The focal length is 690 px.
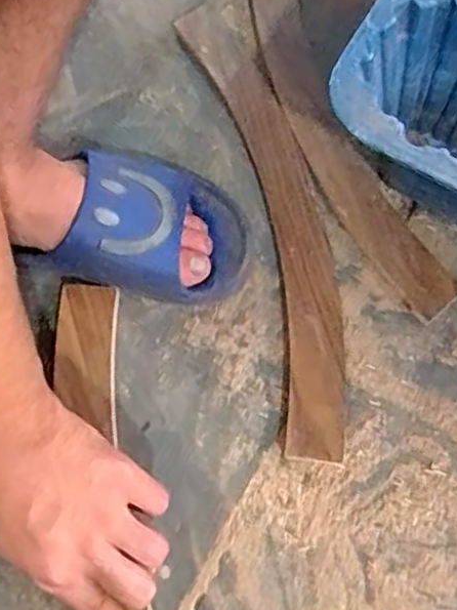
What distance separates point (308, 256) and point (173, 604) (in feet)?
0.954

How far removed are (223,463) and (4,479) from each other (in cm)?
17.4

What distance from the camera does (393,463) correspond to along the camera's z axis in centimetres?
54.3

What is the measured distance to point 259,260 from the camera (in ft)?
1.956

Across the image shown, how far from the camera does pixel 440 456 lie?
1.780ft

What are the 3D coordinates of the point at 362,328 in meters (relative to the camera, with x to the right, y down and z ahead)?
(0.113, 0.020, 0.578)

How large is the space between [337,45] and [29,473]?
0.470 m

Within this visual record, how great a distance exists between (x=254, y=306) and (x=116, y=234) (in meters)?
0.132

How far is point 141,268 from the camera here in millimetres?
556

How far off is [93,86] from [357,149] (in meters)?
0.262

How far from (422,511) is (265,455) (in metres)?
0.127

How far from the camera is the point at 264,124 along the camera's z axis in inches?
24.86

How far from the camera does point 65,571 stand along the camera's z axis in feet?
1.480

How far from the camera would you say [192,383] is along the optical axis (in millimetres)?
573

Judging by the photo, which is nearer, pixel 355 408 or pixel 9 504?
pixel 9 504

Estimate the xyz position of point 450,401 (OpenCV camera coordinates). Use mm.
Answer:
(181, 78, 556)

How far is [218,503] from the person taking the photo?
53.5cm

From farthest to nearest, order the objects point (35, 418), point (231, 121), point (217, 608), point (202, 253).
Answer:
point (231, 121)
point (202, 253)
point (217, 608)
point (35, 418)

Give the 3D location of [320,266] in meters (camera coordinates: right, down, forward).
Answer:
(0.079, -0.034, 0.589)

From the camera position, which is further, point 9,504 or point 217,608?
point 217,608

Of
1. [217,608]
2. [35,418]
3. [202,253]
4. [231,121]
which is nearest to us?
[35,418]

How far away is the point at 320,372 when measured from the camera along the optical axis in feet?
1.790

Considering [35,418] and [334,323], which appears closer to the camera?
[35,418]
